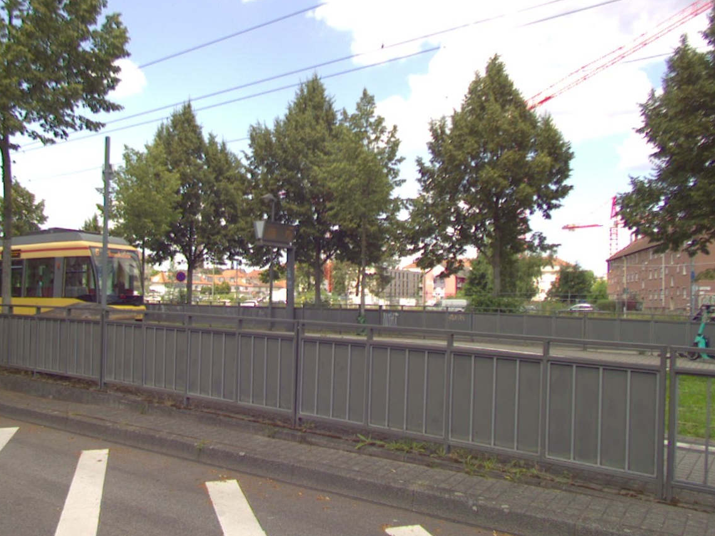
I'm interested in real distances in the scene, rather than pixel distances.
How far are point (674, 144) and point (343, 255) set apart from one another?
16.8 m

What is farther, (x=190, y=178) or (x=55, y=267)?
(x=190, y=178)

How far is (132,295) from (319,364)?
1567 cm

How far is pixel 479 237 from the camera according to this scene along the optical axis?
1221 inches

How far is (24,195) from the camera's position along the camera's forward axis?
93.9 feet

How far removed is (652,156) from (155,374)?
2500 centimetres

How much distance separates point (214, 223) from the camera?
36.4m

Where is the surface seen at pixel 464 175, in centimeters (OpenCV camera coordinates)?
(449, -388, 2805)

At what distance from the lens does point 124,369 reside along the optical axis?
6776 mm

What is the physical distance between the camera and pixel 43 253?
1870 cm

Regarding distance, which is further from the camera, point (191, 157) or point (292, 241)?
point (191, 157)

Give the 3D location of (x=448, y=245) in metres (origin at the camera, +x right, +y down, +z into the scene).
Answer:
(4.09, -1.00, 29.85)

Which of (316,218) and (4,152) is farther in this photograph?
(316,218)

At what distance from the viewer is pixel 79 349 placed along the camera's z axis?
23.8 ft

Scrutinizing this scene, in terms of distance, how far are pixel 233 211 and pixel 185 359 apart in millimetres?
31391

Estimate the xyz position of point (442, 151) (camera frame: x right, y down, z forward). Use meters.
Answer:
(3.50, -4.77, 27.42)

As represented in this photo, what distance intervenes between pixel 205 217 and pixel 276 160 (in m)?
6.96

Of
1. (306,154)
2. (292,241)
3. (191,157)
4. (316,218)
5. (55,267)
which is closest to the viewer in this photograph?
(55,267)

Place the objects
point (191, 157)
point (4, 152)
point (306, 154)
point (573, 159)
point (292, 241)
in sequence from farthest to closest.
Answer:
1. point (191, 157)
2. point (306, 154)
3. point (573, 159)
4. point (292, 241)
5. point (4, 152)

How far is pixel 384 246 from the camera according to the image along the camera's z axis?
30.2 metres

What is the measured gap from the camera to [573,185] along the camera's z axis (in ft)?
95.6

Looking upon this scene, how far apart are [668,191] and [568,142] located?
4607mm

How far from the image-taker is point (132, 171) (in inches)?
980
